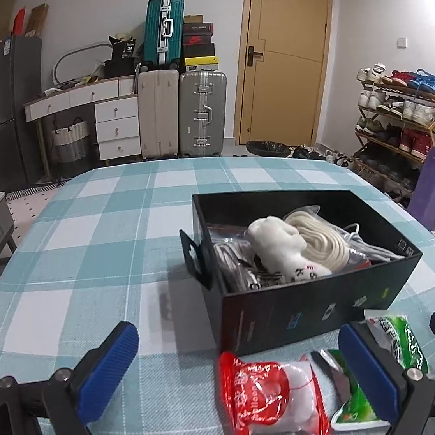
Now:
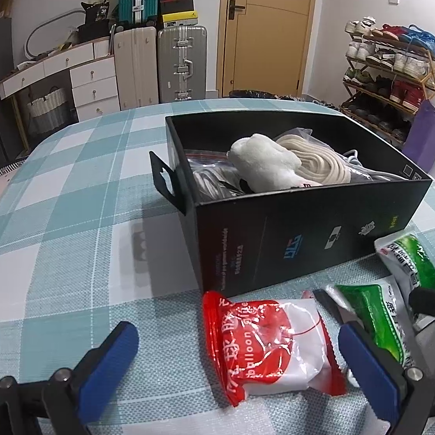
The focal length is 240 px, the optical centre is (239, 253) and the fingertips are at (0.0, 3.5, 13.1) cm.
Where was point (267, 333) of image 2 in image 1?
[269, 387]
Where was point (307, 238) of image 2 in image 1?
[307, 314]
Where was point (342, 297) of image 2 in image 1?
[333, 359]
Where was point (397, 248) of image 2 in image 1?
[384, 320]
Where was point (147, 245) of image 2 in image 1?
[173, 306]
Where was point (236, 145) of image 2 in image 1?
[253, 227]
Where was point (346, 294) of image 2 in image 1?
[336, 357]
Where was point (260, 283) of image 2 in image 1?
[267, 346]
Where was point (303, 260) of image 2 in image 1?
[304, 328]
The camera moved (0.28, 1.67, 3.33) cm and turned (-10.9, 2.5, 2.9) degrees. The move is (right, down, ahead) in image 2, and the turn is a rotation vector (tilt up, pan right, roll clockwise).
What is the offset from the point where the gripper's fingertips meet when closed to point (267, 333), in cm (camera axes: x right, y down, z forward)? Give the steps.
Match in image 1: (269, 387)
Lens distortion: too large to triangulate
Depth: about 10.8 cm
Right of the camera: about 1.3 cm
Down from the camera: about 3.8 cm
From the fingertips = (right, down, depth) - fingertips = (1.3, 3.8, 10.8) - (0.0, 3.5, 13.1) = (1.3, 0.3, -2.3) cm
Between the fingers? yes
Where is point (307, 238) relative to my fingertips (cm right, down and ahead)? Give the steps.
Match in image 1: (307, 314)
Lens distortion: too large to triangulate
Depth: about 12.6 cm
Right of the camera = (x - centre x) * depth / focal length = (307 - 239) * 12.6 / 240 = 3.6 cm
Down from the camera = (y - centre y) * depth / focal length = (238 - 253) * 12.6 / 240 = -0.8 cm
From the fingertips = (right, down, depth) - fingertips = (3.6, -0.8, 12.6) - (0.0, 3.5, 13.1) = (3.6, -4.3, -0.5) cm
Between the fingers? no
